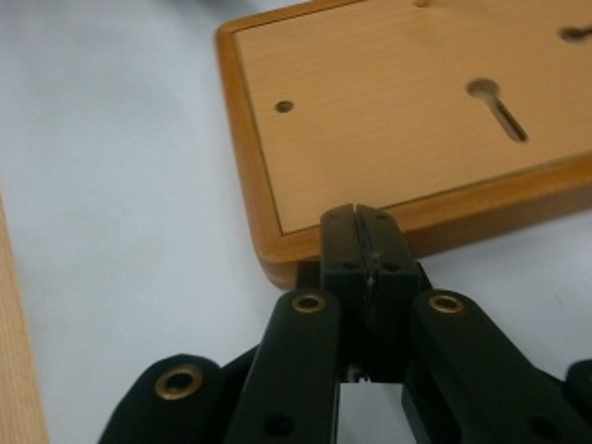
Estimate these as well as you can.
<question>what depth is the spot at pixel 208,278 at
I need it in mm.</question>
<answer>134</answer>
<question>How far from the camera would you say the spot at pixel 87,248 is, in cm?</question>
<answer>14.7</answer>
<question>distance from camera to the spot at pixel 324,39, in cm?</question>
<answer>16.1</answer>
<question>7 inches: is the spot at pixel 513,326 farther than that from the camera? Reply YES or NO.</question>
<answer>NO</answer>
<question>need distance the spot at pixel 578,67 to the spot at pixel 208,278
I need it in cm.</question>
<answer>14.6</answer>
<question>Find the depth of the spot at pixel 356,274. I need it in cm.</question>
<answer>7.2</answer>
